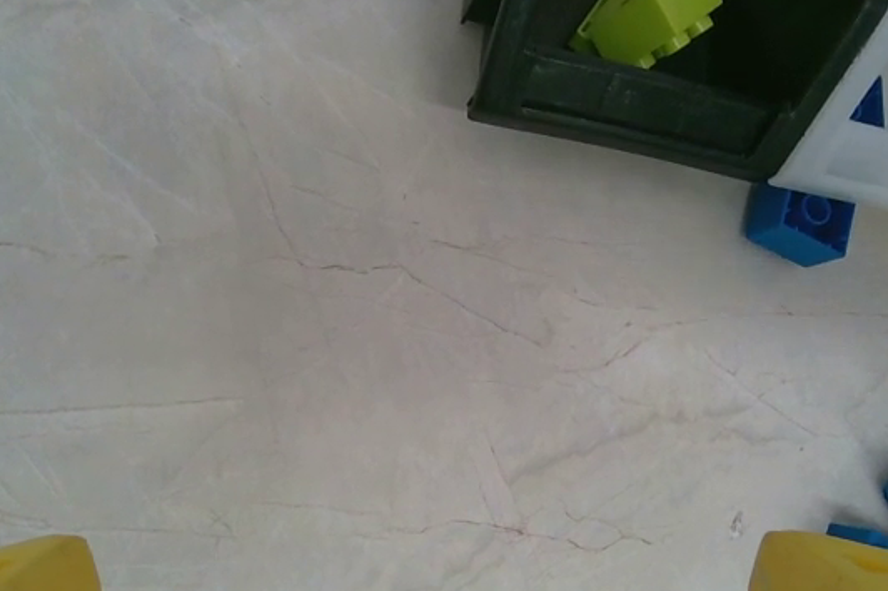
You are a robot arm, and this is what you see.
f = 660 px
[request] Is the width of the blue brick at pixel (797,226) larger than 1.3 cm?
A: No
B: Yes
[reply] B
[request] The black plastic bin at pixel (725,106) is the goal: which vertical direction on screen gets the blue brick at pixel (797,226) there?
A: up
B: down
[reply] A
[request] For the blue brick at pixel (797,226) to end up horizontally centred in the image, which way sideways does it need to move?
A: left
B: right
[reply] A
